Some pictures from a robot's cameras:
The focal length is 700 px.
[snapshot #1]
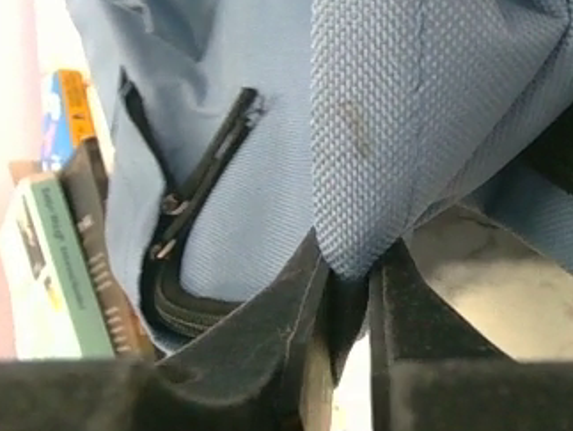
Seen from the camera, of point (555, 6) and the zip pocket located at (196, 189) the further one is the zip pocket located at (196, 189).
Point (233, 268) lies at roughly 223 mm from the camera.
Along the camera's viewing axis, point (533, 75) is 112 mm out.
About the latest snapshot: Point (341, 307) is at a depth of 122 mm.
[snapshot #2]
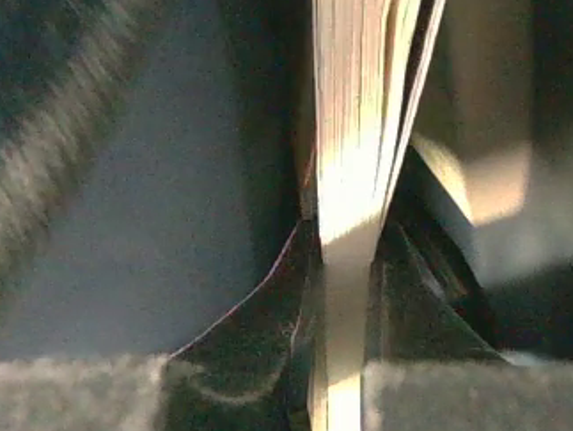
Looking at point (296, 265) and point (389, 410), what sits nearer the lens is point (389, 410).
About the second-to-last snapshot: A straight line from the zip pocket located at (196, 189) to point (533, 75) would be 156 mm long.
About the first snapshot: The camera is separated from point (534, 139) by 138 mm.
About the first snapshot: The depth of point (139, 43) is 297 mm.
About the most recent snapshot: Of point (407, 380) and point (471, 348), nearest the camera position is point (407, 380).
